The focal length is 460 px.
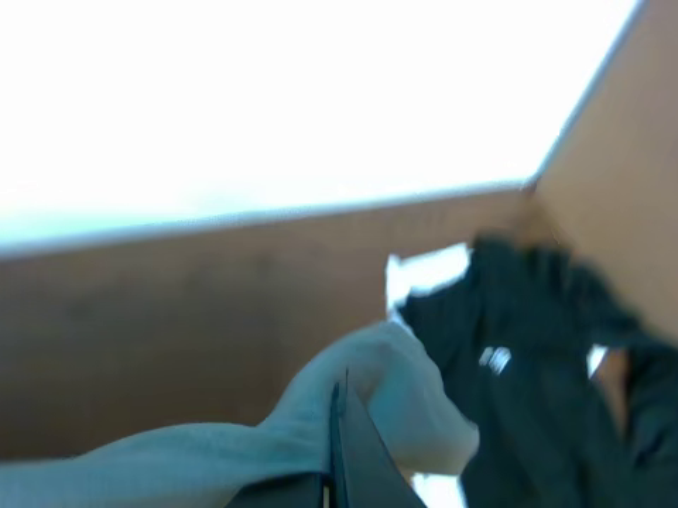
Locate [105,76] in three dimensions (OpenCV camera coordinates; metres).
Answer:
(-0.224, -0.170, 0.431)

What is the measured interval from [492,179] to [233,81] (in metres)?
0.450

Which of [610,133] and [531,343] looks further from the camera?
[610,133]

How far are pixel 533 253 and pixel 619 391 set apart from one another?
7.67 inches

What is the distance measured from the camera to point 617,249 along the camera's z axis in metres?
0.618

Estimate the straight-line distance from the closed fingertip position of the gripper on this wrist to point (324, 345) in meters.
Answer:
0.456

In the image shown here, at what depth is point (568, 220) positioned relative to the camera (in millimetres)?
698

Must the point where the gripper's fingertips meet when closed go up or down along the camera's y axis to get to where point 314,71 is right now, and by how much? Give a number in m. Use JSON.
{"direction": "up", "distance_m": 0.233}

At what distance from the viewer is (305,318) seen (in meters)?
0.563

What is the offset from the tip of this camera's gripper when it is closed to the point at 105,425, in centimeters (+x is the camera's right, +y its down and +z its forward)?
(-23.5, 13.9, 36.2)

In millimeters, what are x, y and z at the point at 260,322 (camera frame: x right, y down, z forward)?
(-95, 83, 552)

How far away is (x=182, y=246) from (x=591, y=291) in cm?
53.6

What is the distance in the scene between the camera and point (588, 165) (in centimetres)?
64.8

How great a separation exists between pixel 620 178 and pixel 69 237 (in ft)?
2.343

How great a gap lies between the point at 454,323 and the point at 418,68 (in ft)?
0.996

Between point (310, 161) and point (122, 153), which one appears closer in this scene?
point (122, 153)

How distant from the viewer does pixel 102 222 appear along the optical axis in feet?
1.862

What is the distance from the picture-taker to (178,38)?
1.391ft

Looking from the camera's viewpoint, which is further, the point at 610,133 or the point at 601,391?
the point at 610,133

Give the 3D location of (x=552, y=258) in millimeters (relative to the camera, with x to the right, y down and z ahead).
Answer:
(283, 6, 610)

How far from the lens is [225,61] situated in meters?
0.456

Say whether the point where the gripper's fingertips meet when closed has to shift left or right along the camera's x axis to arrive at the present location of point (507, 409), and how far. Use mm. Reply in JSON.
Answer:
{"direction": "right", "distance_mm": 178}

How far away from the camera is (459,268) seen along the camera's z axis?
2.023ft

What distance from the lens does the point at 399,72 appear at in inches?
20.82

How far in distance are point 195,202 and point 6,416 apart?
30.8cm
